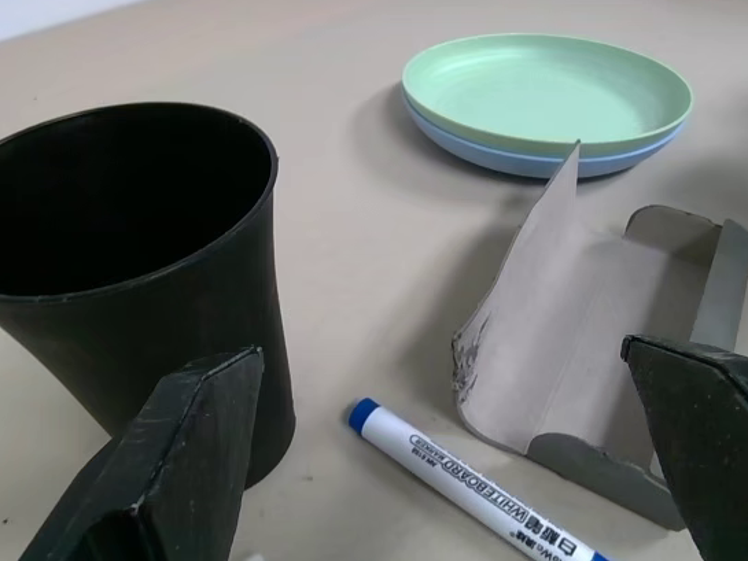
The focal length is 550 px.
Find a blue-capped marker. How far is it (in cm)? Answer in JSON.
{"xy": [504, 513], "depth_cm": 18.4}
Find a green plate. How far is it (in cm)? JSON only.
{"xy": [513, 92], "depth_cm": 40.2}
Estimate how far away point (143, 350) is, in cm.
12.0
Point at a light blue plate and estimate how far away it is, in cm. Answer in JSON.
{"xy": [494, 159], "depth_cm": 32.0}
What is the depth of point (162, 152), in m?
0.16
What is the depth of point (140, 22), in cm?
52.3
